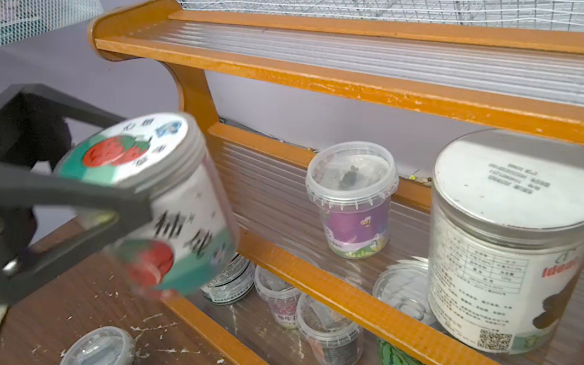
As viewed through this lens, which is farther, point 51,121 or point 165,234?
point 51,121

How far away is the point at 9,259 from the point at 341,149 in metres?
0.214

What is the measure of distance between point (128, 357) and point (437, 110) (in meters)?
0.370

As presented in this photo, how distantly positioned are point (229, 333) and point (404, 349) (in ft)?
0.821

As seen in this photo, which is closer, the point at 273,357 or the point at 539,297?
the point at 539,297

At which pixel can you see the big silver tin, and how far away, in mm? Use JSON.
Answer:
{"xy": [517, 238], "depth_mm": 159}

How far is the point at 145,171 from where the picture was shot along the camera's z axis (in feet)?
0.643

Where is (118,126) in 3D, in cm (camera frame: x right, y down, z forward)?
(-10.5, -3.1, 24.2)

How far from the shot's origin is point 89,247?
186 mm

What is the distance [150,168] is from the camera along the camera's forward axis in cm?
19.7

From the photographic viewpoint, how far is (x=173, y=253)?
0.710 ft

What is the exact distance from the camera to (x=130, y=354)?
382 mm

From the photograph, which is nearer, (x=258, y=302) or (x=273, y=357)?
(x=273, y=357)

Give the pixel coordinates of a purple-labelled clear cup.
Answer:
[352, 198]

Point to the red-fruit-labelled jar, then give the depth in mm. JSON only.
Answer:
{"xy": [181, 211], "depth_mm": 210}

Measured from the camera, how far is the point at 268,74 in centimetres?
24.7

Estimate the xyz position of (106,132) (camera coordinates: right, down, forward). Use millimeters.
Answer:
(-111, -27, 238)

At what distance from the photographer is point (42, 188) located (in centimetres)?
16.8

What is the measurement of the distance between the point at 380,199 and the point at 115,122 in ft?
0.580

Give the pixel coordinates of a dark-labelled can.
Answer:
(230, 276)

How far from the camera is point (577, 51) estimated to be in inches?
7.59
